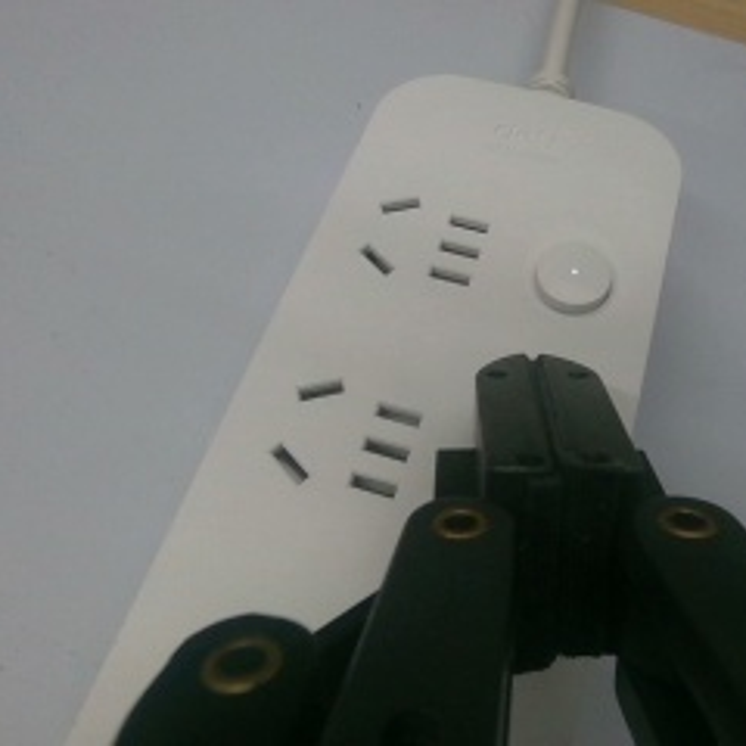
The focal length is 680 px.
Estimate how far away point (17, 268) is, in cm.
16.2
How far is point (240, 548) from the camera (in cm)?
10.2
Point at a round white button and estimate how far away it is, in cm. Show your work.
Location: (573, 278)
Endpoints: (536, 279), (613, 279)
Apparent span = 613 - 536 = 77 px
Actual span: about 1.5 cm
Depth = focal length * actual span / apparent span = 680 * 1.5 / 77 = 13.2 cm
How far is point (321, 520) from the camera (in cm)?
10.4
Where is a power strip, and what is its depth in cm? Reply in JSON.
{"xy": [421, 359], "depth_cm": 11.7}
